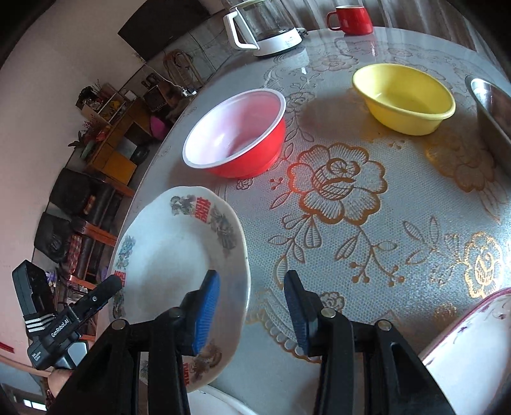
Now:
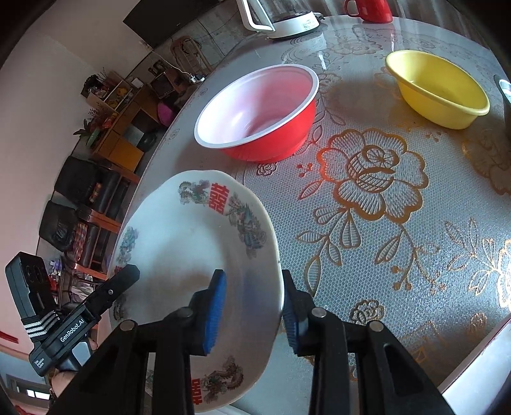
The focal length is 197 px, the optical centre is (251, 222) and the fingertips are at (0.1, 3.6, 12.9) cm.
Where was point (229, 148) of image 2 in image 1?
[211, 168]
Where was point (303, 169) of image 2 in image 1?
[275, 183]
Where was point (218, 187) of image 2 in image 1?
[202, 201]
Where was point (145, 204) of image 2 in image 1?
[141, 215]
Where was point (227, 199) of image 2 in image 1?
[209, 210]
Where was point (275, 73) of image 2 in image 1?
[252, 97]
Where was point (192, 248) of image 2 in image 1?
[181, 253]
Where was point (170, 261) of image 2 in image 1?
[163, 265]
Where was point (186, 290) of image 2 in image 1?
[176, 288]
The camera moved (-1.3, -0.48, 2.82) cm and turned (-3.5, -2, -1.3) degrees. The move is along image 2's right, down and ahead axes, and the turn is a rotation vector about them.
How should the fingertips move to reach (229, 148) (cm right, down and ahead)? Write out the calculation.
In image 1: (211, 168)
Lens distortion: too large to triangulate
Depth by eye ≈ 13.0 cm
Right of the camera ≈ -1.5 cm
Down from the camera ≈ -5.2 cm
From the fingertips = (right, down, depth) - fingertips = (-1.5, -5.2, 13.0) - (0.1, 3.6, 12.9) = (-1.6, -8.8, 0.1) cm
Is that point where the fingertips would close? no
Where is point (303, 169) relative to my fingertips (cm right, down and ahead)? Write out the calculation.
In image 1: (275, 183)
Lens distortion: too large to triangulate
Depth by eye ≈ 15.5 cm
Right of the camera ≈ 4.4 cm
Down from the camera ≈ -4.5 cm
From the fingertips = (right, down, depth) - fingertips = (4.4, -4.5, 15.5) - (0.1, 3.6, 12.9) = (4.3, -8.1, 2.6) cm
Is that point where the fingertips would close? no
